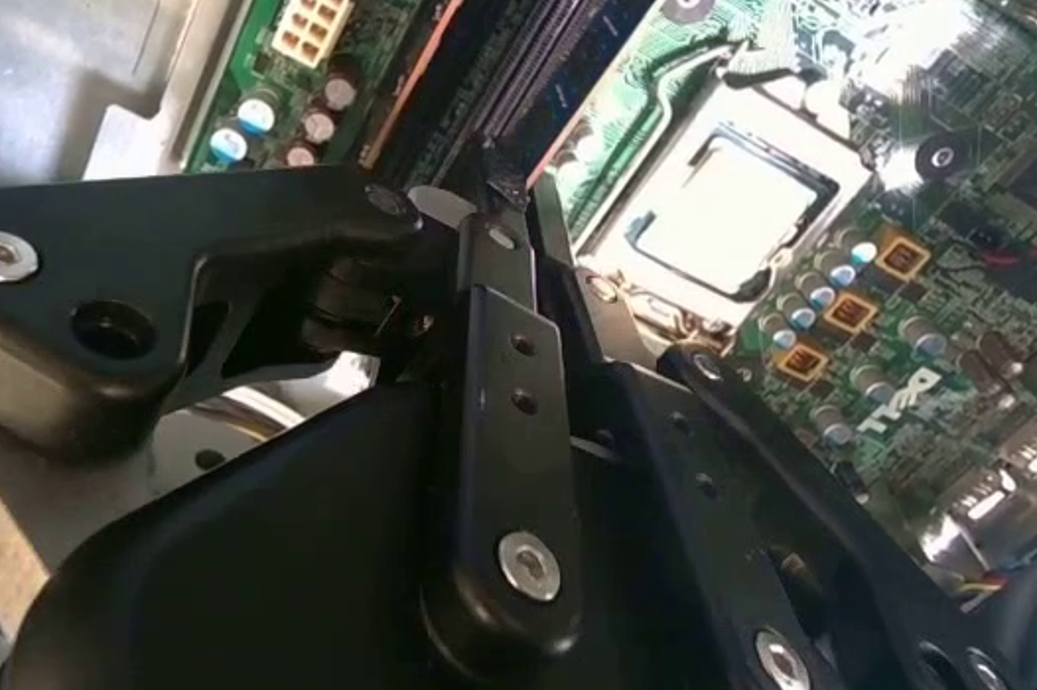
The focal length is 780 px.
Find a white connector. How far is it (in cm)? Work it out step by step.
Position in the image: (320, 8)
Opposite edges: (288, 1), (343, 27)
Apparent size = √((343 - 288)² + (27 - 1)²) = 61 px
Real size ≈ 1.2 cm
Distance from the camera = focal length × real size / apparent size = 780 × 1.2 / 61 = 15.3 cm
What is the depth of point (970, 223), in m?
0.192
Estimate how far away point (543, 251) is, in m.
0.133
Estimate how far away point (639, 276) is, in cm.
19.5
